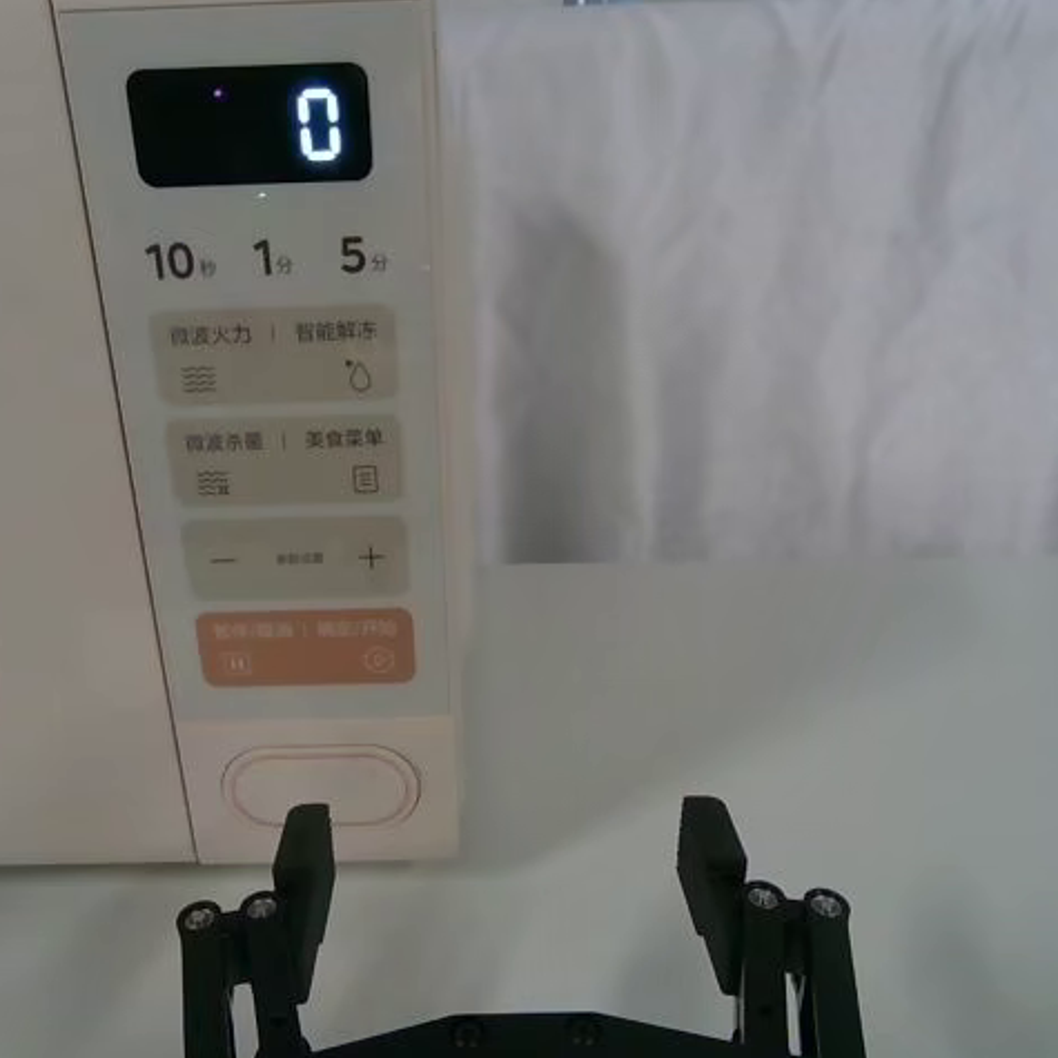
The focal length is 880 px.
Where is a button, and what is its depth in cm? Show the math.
Position in the image: (326, 785)
Endpoints: (223, 786), (419, 786)
Span in pixels = 419 − 223 = 196 px
Physical span ≈ 5.7 cm
Depth = focal length × physical span / span in pixels = 880 × 5.7 / 196 = 25.6 cm
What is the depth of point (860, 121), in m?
0.49
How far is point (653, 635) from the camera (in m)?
0.43
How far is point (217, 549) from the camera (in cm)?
22.9
